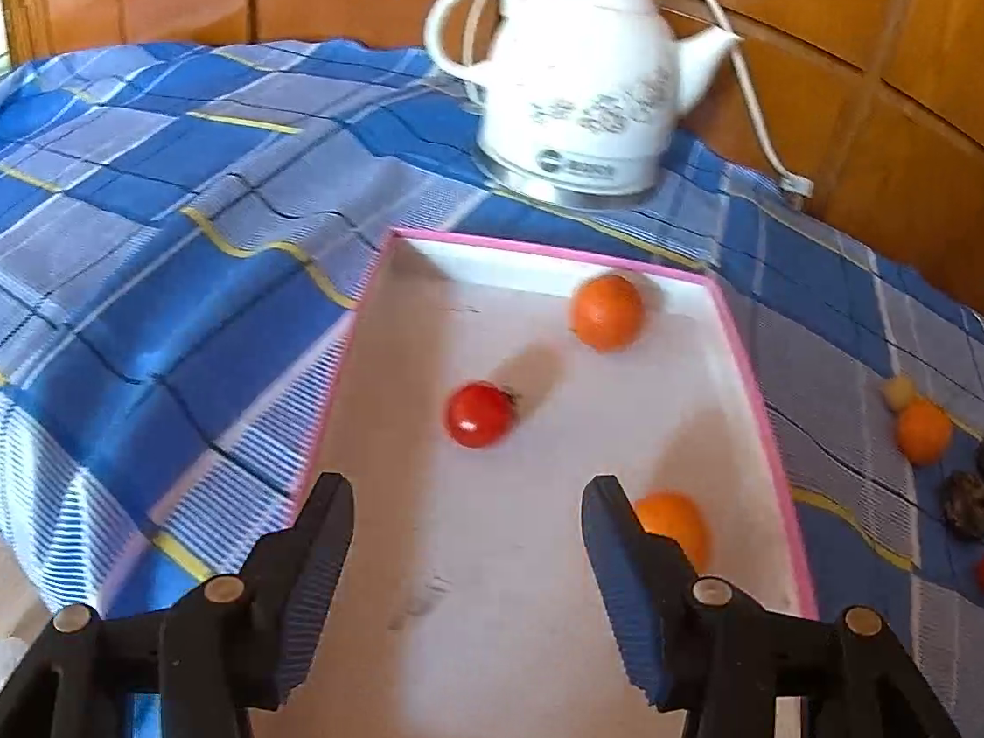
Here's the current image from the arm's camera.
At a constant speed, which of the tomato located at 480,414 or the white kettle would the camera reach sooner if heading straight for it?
The tomato

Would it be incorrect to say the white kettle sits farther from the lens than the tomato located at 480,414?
No

